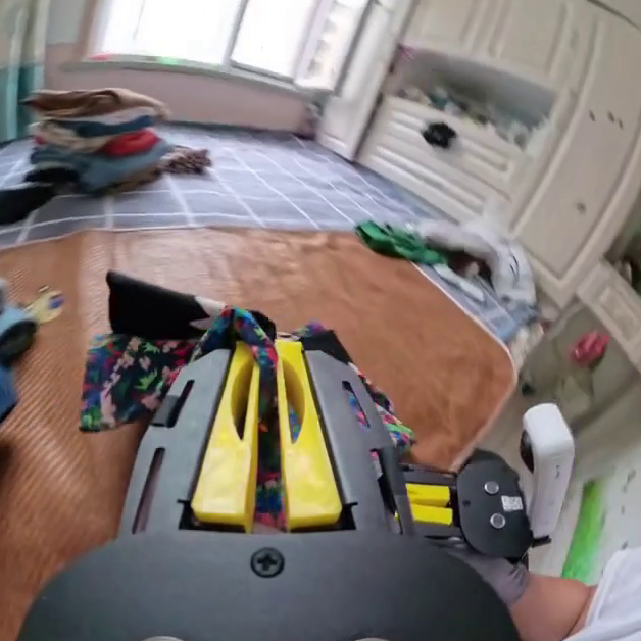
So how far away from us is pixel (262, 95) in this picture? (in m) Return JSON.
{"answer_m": 2.4}
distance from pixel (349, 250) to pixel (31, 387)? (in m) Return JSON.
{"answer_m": 1.1}
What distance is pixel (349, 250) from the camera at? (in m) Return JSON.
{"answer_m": 1.2}
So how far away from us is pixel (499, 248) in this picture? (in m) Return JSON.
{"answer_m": 1.6}
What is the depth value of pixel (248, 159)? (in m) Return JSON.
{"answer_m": 1.8}
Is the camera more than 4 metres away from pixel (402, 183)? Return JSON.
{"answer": false}
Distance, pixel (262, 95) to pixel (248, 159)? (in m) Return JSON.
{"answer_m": 1.3}
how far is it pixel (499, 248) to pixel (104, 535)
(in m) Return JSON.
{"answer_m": 2.1}
